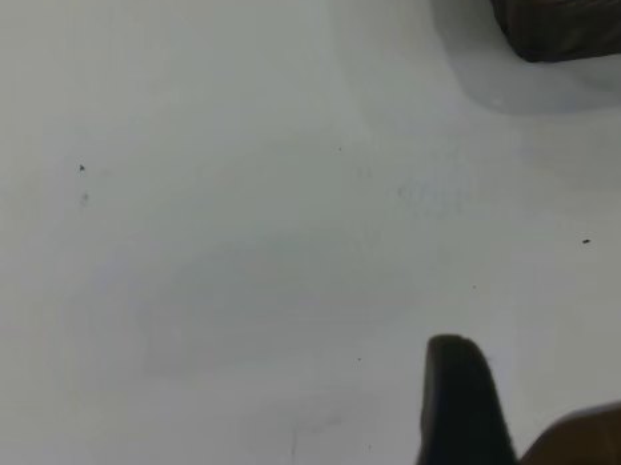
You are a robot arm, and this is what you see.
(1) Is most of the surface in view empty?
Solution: Yes, mostly empty
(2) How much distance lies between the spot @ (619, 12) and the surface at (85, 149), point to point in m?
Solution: I'd say 0.315m.
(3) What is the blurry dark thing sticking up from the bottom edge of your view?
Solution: Probably one of your gripper's fingers
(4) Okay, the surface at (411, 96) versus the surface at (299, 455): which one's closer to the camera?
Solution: The surface at (299, 455).
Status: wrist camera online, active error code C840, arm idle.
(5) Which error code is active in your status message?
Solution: C840
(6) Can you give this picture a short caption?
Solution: Pale, speckled surface with dark objects at the edges
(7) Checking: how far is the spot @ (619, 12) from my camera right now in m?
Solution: Roughly 0.428m.
